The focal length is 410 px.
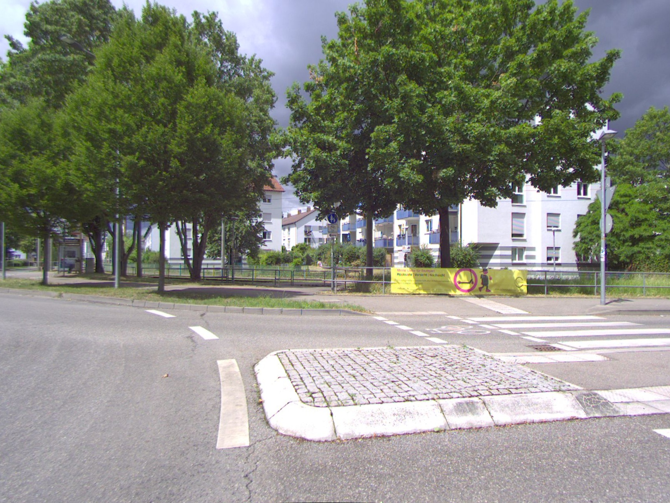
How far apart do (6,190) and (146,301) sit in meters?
7.61

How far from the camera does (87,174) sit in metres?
11.8

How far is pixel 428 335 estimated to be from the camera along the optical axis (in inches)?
317

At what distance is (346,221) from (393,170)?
4465cm

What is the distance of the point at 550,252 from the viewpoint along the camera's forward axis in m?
31.4

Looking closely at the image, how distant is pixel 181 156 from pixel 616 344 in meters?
13.0

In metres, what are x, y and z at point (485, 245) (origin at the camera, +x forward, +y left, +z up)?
(33.94, -12.35, 0.49)

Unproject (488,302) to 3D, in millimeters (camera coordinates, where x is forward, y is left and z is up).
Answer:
(13028, -4827, -1539)

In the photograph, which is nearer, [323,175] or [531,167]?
[531,167]

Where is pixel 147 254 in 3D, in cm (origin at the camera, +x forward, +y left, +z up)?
(6202, 2833, -45)

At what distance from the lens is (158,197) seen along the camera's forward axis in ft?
38.8

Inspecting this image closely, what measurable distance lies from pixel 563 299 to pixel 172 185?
1363cm

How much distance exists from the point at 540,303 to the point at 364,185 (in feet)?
33.1

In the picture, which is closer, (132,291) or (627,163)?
(132,291)

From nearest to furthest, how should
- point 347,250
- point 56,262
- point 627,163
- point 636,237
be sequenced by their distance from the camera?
point 636,237, point 56,262, point 627,163, point 347,250

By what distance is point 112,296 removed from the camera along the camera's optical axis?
1234 cm

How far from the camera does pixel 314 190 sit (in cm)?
1528

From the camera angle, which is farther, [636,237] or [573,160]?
[636,237]

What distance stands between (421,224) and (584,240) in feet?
46.3

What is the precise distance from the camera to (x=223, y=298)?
12617mm

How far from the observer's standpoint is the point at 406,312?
11.0 meters

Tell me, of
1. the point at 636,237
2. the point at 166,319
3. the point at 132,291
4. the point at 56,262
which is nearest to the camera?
the point at 166,319

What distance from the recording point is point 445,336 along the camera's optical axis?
7.97 metres
